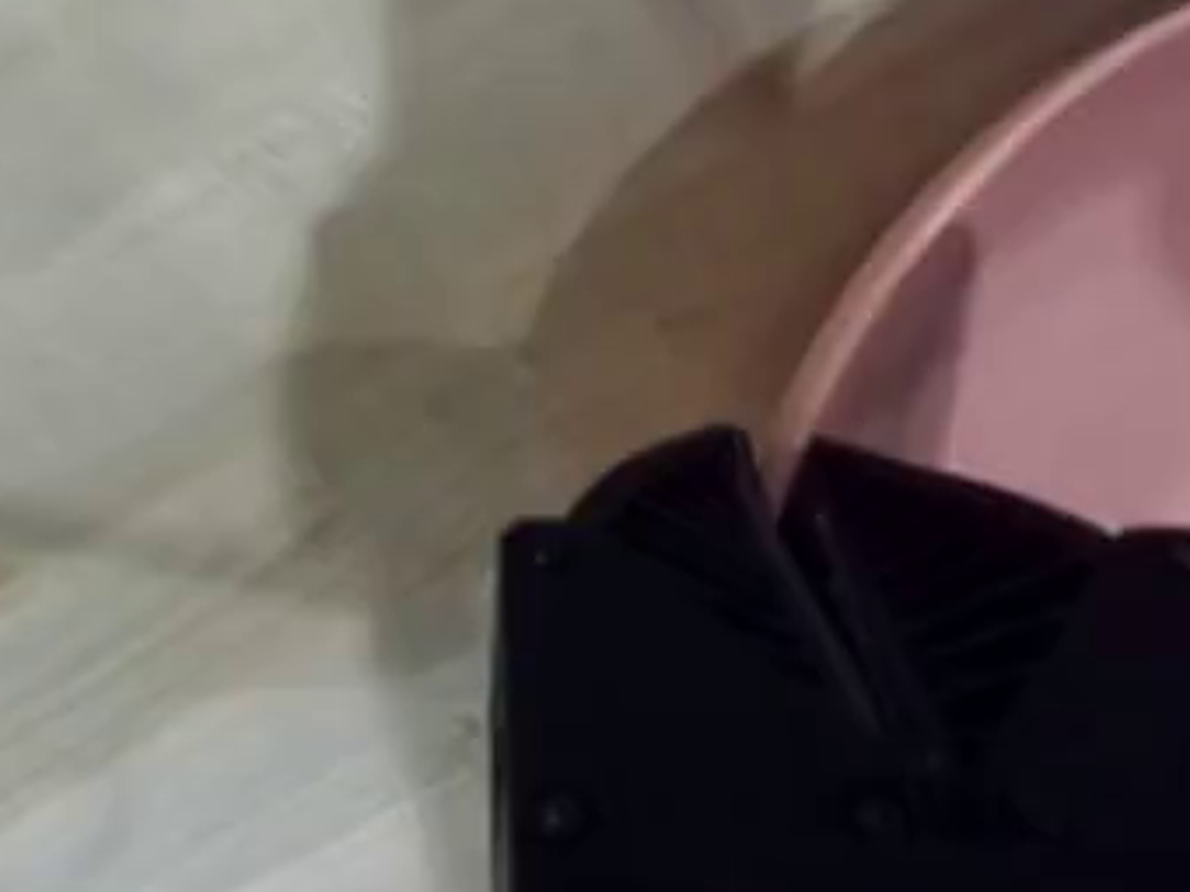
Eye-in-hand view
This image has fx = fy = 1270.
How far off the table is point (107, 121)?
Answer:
0.0 cm
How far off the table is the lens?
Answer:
20.7 cm
